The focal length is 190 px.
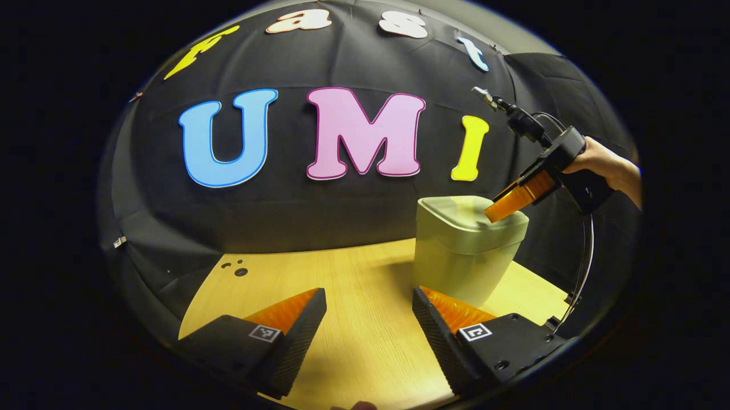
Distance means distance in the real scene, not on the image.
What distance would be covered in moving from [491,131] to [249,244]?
2.966 ft

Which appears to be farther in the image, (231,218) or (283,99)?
(231,218)

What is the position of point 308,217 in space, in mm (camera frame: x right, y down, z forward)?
(-145, 28, 458)

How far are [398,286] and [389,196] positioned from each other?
275 mm

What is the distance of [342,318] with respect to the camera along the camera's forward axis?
1.067 ft

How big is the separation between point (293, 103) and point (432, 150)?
373 millimetres

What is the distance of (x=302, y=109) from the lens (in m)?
0.31

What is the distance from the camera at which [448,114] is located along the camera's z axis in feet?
1.36

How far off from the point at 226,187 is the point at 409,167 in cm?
45.6

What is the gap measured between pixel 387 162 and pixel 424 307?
1.223ft

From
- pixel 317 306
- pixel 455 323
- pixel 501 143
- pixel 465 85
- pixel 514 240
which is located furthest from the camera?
pixel 501 143

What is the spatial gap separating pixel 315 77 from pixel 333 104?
0.292 ft

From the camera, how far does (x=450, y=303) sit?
101 millimetres

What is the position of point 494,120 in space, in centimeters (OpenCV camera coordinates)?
(46.6, -35.6, 45.6)

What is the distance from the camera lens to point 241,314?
0.29 m

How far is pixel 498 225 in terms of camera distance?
219 mm

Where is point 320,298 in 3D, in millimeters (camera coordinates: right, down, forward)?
(-34, 80, 122)

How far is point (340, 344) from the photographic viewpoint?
254 millimetres

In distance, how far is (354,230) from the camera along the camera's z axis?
1.702 feet

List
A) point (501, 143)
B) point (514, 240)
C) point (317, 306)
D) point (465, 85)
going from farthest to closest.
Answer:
point (501, 143), point (465, 85), point (514, 240), point (317, 306)

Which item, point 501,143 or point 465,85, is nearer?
point 465,85

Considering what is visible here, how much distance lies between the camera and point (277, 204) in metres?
0.41
